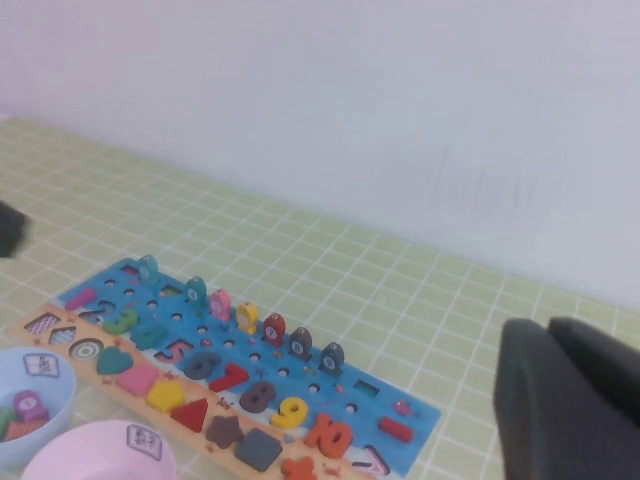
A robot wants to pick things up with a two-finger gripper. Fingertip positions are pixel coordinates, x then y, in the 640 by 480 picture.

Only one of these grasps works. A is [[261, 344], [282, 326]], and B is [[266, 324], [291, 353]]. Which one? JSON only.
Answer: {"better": "A", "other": "blocked"}

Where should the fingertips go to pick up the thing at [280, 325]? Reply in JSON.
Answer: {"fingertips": [[256, 339], [290, 331]]}

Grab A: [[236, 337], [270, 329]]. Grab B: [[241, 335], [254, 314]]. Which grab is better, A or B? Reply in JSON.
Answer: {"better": "B", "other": "slips"}

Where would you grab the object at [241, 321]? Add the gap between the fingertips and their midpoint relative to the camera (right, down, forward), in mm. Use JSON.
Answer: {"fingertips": [[230, 328], [263, 319]], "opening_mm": 41, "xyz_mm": [-75, 89, 697]}

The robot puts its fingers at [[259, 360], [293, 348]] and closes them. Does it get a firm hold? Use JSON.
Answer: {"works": false, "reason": "finger_hits_object"}

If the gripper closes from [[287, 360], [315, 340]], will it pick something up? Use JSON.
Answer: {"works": true}

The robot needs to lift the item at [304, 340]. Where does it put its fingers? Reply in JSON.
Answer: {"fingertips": [[284, 343], [315, 357]]}

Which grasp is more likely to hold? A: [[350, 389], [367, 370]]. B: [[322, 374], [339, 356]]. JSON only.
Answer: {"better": "B", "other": "misses"}

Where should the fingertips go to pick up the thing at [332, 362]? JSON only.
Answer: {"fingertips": [[315, 380], [346, 352]]}

